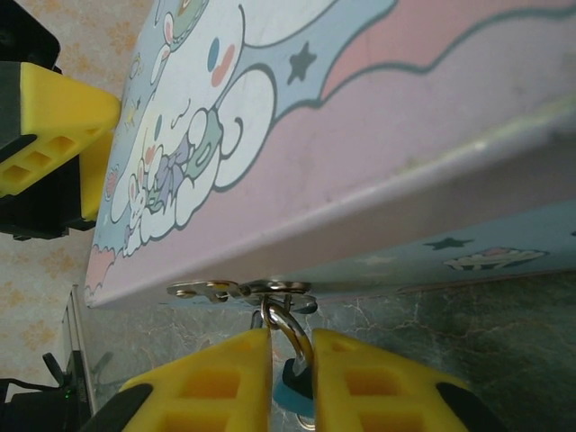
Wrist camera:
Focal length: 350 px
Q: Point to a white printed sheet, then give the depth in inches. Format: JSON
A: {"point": null, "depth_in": null}
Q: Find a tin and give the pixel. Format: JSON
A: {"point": [405, 134]}
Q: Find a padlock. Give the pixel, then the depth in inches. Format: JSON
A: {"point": [289, 386], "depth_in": 4}
